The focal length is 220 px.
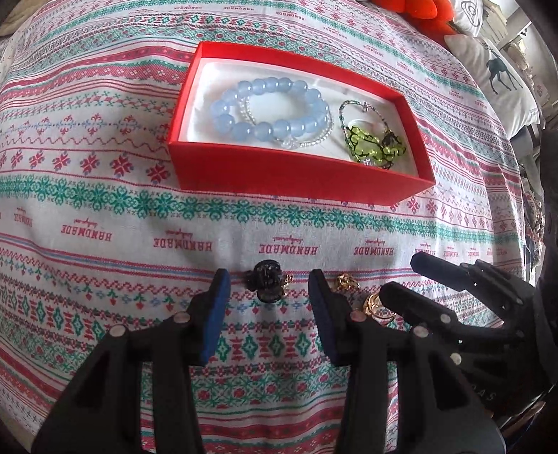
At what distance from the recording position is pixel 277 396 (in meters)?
0.11

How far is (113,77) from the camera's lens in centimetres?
11.6

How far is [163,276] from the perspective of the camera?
11.9 cm

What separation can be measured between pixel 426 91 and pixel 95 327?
1.681 feet

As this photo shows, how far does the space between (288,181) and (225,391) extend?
13.6 centimetres

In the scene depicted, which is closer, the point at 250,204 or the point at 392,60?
the point at 250,204

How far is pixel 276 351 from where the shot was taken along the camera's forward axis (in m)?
0.13

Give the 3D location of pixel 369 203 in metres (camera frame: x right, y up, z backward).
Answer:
(0.077, 0.019, -0.176)

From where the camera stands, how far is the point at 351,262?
15.9 cm

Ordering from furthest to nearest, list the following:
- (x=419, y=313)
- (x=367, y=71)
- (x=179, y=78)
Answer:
1. (x=367, y=71)
2. (x=179, y=78)
3. (x=419, y=313)

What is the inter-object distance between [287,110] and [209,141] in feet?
0.18

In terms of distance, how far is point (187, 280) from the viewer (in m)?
0.12

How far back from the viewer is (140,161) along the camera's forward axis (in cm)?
12.5

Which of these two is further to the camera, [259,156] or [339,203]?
[339,203]

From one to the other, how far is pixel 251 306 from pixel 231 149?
0.310 feet

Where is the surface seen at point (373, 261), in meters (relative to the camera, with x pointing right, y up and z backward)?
(0.075, -0.027, -0.162)

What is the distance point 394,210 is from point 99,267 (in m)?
0.24

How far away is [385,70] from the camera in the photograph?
24.3cm

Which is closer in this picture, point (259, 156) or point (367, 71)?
point (259, 156)

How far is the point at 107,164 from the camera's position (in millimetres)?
111

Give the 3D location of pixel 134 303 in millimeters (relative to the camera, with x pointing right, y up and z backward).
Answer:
(-86, -47, -106)

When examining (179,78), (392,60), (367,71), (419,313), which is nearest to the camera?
(419,313)

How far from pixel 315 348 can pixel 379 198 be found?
0.12 meters
